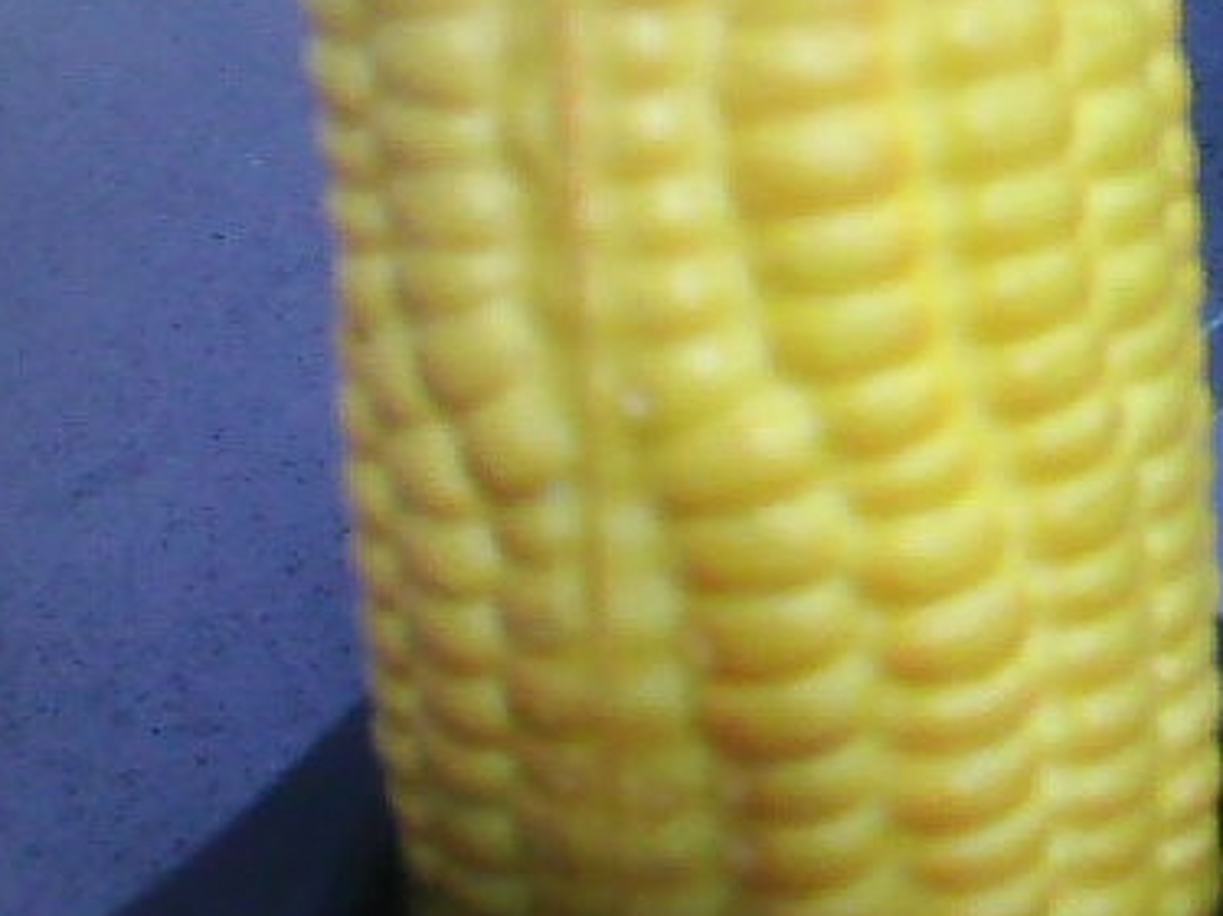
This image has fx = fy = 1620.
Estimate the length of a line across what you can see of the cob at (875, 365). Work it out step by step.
Physical size ≈ 4.5 cm
Edge pixels: (346, 401), (1207, 344)
Apparent size = √((1207 − 346)² + (401 − 344)²) = 863 px
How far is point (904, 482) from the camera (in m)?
0.074
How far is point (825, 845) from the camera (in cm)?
7.8
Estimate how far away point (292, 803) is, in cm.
9.2
